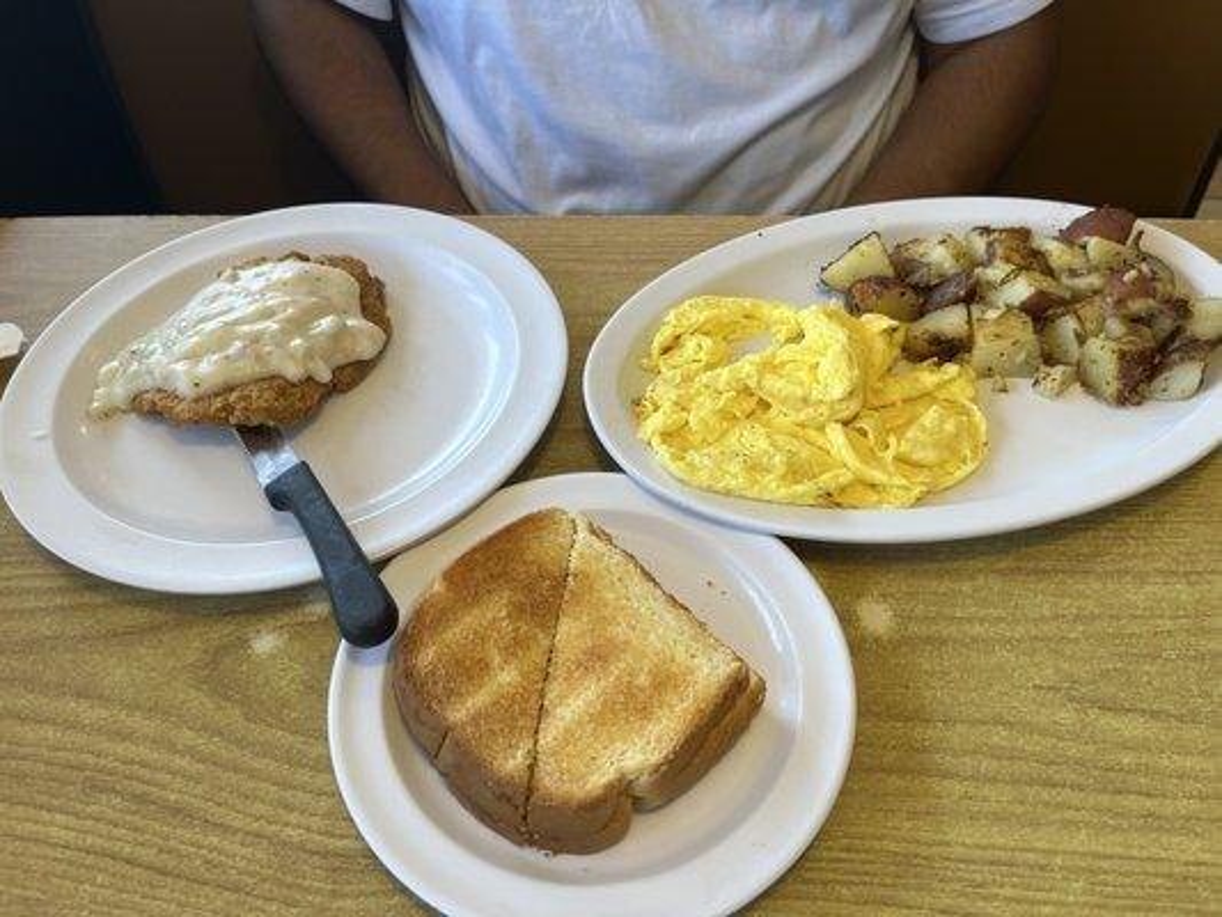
Depth estimate for the knife, please. (in cm) Roughly is fine. Return JSON.
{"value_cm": 57}
Please report the distance between the lens and the toasted bread near (x=565, y=684). (in cm) Roughly is fine. Return JSON.
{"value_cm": 53}
For the breaded fried steak and the surface at (x=1051, y=707), whose distance to the camera is larger? Return JSON.
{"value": "breaded fried steak"}
Is the scrambled egg near (x=803, y=406) at less than 27 cm from the camera? Return JSON.
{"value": false}
